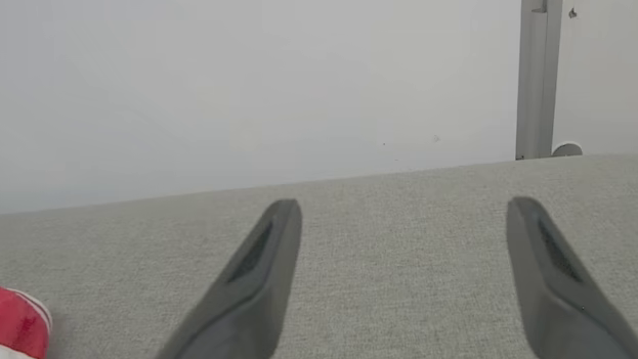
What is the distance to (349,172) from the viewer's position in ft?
2.137

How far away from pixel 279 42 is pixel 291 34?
17 millimetres

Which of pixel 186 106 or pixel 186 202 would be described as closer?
pixel 186 202

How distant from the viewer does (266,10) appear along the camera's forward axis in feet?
1.791

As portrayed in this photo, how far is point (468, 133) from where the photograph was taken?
622 millimetres

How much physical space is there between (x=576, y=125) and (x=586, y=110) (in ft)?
0.082

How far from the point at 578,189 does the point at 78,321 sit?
0.373 m

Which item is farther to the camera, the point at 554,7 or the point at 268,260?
the point at 554,7

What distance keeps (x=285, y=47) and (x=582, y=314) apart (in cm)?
52.6

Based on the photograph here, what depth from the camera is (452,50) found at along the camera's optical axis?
56.6 cm

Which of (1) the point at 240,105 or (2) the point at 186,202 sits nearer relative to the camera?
(2) the point at 186,202

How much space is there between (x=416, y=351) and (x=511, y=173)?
0.720 ft

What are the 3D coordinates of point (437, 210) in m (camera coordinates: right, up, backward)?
(0.093, -0.024, -0.396)

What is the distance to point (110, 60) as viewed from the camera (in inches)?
22.82

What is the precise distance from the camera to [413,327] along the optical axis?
0.965 feet

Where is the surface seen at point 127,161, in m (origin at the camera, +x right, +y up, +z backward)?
(-0.226, 0.024, -0.646)

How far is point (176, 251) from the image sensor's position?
0.397 meters

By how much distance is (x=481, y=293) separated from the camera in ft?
1.013

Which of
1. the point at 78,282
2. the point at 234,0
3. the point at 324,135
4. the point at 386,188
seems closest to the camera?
the point at 78,282

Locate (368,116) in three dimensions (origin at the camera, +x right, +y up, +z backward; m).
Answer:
(0.060, 0.077, -0.611)

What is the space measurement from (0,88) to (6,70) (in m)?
0.025

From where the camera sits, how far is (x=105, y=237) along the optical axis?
429mm

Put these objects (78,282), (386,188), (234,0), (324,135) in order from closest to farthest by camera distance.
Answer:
(78,282) < (386,188) < (234,0) < (324,135)
